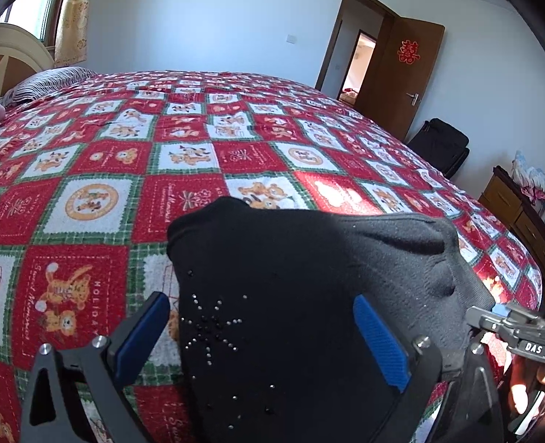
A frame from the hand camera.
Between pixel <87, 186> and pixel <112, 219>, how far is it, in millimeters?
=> 59 mm.
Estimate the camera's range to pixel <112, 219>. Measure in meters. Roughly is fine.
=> 0.15 m.
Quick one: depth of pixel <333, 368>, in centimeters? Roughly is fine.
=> 9 cm.
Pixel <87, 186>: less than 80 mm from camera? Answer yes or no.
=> No.
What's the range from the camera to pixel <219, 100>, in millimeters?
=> 499 mm.
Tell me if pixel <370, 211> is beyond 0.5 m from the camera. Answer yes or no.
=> No.
